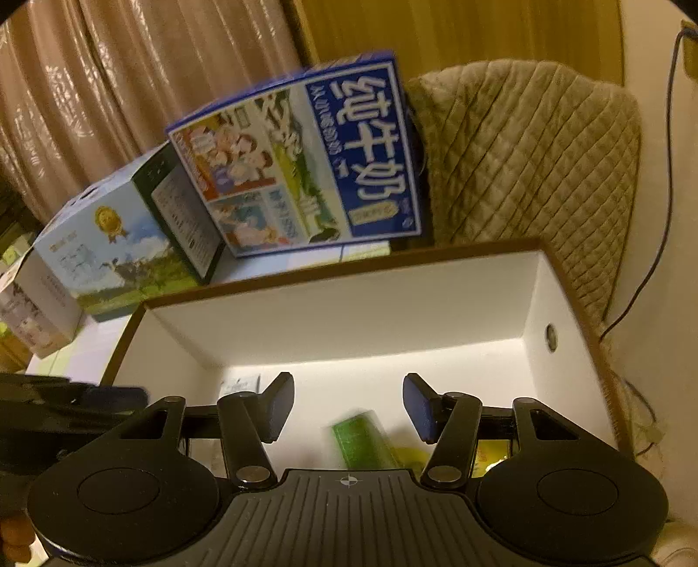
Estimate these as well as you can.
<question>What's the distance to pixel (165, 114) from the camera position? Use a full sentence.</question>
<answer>Looking through the camera, pixel (165, 114) is about 103.3 centimetres away.</answer>
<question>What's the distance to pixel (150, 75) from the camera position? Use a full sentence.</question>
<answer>Looking through the camera, pixel (150, 75) is about 89.0 centimetres away.</answer>
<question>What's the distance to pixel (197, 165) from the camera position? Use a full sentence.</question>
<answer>Looking through the camera, pixel (197, 165) is about 35.4 centimetres away.</answer>
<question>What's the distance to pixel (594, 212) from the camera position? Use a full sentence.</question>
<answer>Looking through the camera, pixel (594, 212) is about 41.0 centimetres away.</answer>
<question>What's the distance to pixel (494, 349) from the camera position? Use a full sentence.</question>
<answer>Looking through the camera, pixel (494, 349) is about 27.2 centimetres away.</answer>
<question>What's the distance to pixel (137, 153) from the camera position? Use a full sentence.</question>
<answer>Looking through the camera, pixel (137, 153) is about 106.6 centimetres away.</answer>
